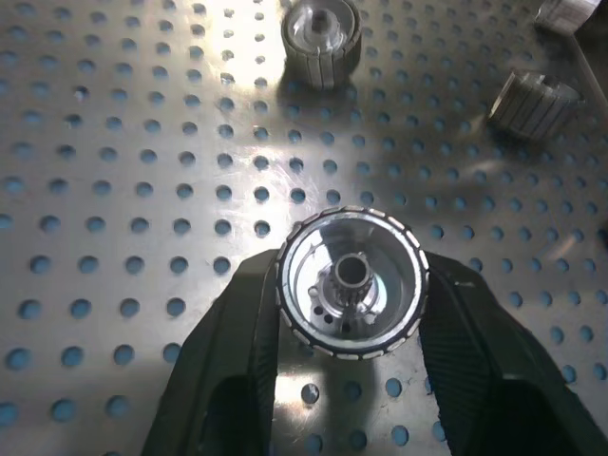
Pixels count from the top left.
Input: Please tell me the depth of the spot at pixel column 464, row 154 as seen from the camera. (in cm)
Output: 17.0
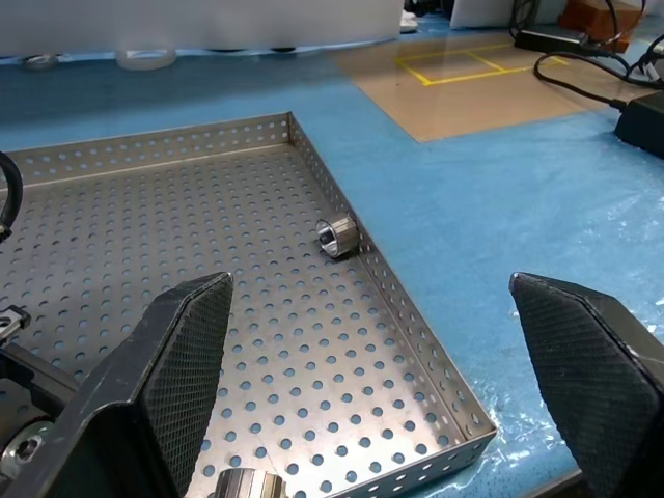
Input: Please tell me the depth of the spot at pixel column 414, row 397 as seen from the camera. (in cm)
Output: 26.0
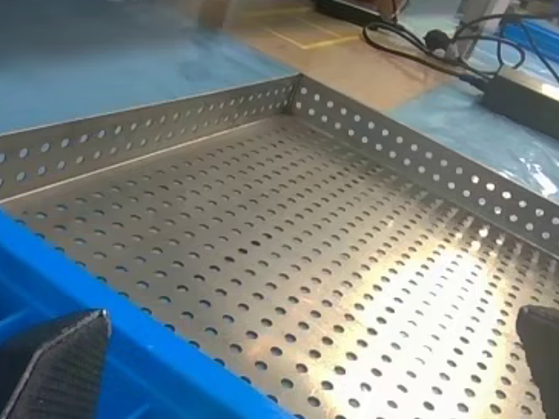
Input: Please tell me the depth of the spot at pixel column 91, row 218 as seen from the camera. (in cm)
Output: 33.1
